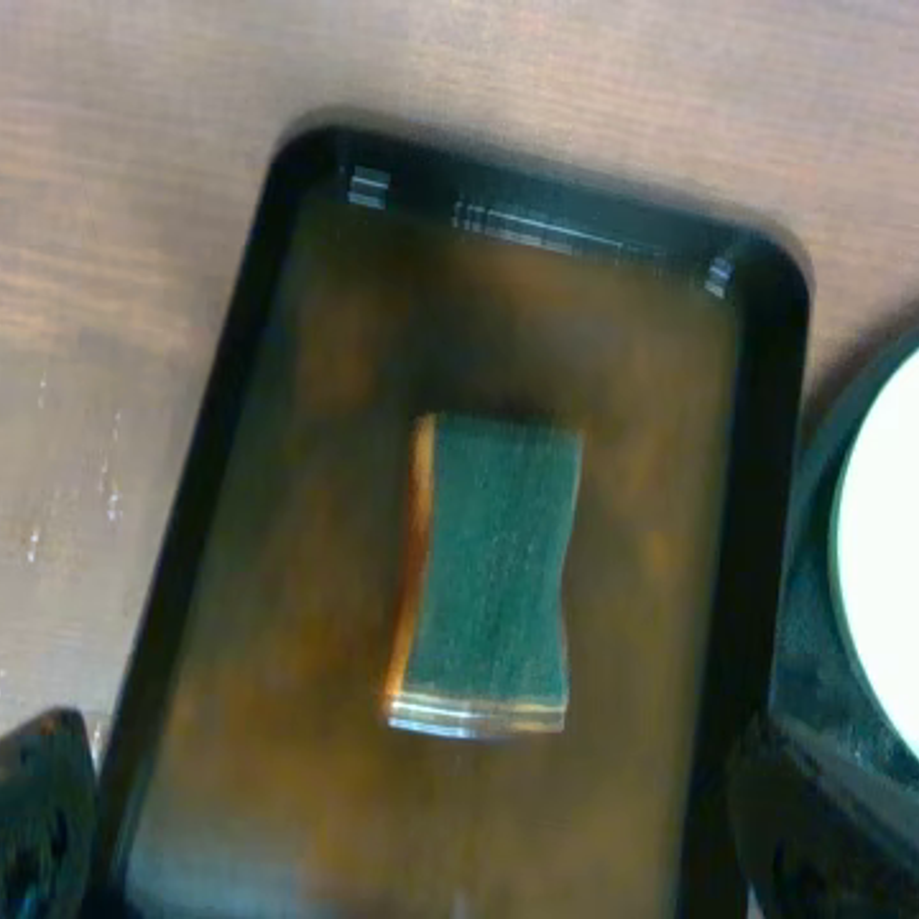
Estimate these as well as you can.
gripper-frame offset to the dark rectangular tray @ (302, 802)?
left: 0.035 metres; down: 0.139 metres; forward: 0.116 metres
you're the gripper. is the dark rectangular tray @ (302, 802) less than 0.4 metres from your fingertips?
yes
